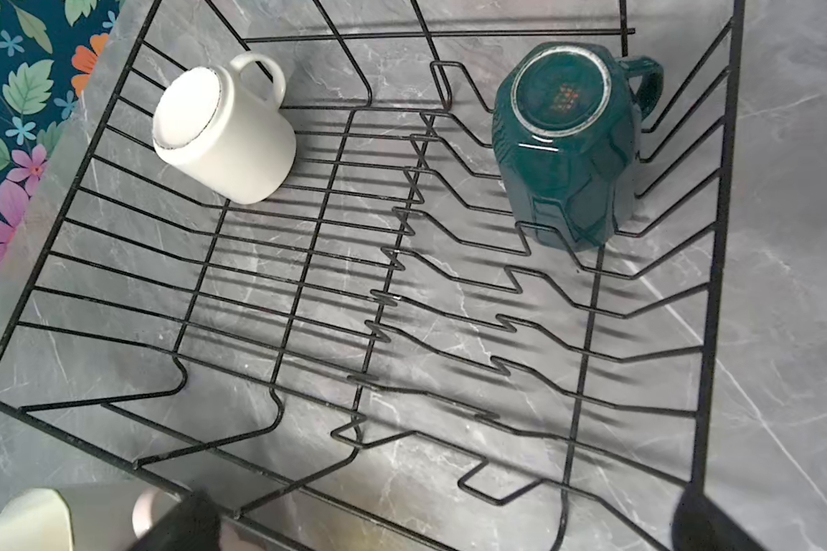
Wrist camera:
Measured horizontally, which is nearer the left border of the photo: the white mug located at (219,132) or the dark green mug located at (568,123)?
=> the white mug
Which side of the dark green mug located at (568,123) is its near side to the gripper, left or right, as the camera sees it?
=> left
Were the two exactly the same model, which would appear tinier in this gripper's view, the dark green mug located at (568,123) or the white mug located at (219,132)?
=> the white mug
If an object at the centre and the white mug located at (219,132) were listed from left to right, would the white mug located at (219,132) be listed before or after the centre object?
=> before
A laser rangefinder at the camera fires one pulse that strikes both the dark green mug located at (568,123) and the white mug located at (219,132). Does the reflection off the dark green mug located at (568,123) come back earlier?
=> yes
